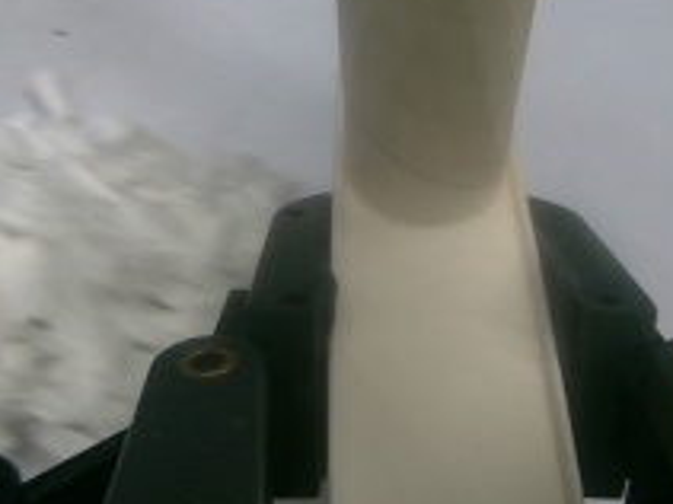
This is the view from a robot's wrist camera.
**Give me the depth of pixel (537, 74). (in centimeters) Round it.**
Around 25 cm.

**Could you check which is nearer to the camera, the scraps at (11, 295) or the handle at (441, 170)?**
The handle.

**What's the distance to pixel (661, 205) from the camera position? (in centimeters) Round it.**
Around 22 cm.

**At what distance from the camera does pixel (655, 208) appear? (in centimeters) Round it.**
Around 22 cm.

**Is the separation between pixel (422, 349) and the camera under 6 cm?**
No.

**Which has the lower depth value, pixel (610, 342) or pixel (639, 1)?**
Pixel (610, 342).

